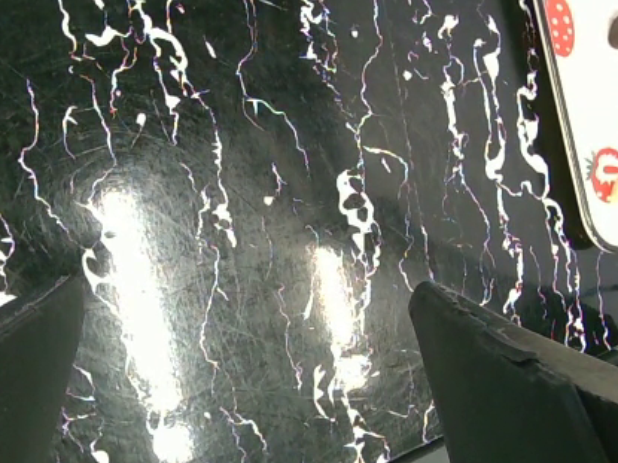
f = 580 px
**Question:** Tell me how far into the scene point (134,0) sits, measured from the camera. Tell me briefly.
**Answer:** The photo places point (134,0) at a depth of 311mm.

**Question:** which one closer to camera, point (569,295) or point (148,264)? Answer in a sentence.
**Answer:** Of point (569,295) and point (148,264), the camera is closer to point (148,264).

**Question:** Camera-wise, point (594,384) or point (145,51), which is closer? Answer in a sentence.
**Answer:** Comparing point (594,384) and point (145,51), the smaller distance from the camera belongs to point (594,384).

